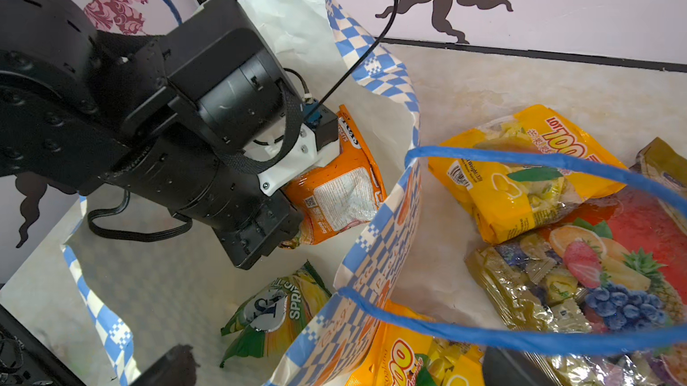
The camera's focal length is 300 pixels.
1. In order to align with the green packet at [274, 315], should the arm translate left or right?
left
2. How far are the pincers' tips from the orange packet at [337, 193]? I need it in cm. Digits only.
23.4
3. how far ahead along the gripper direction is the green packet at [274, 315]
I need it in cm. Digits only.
14.3
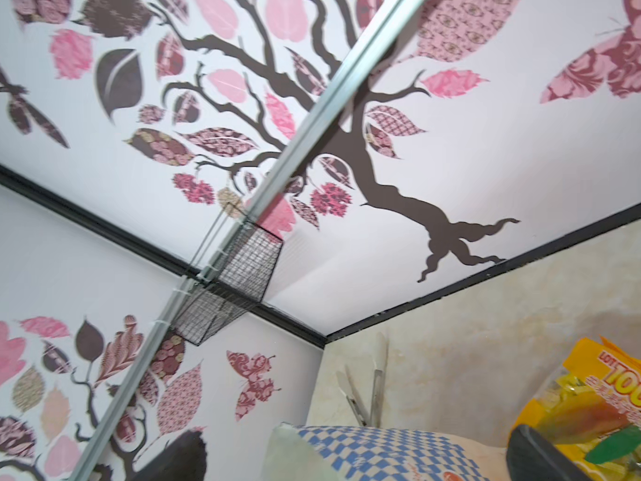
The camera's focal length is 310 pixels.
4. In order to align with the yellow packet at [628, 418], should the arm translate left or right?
right
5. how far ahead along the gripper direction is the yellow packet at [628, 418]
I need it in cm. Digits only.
14.0
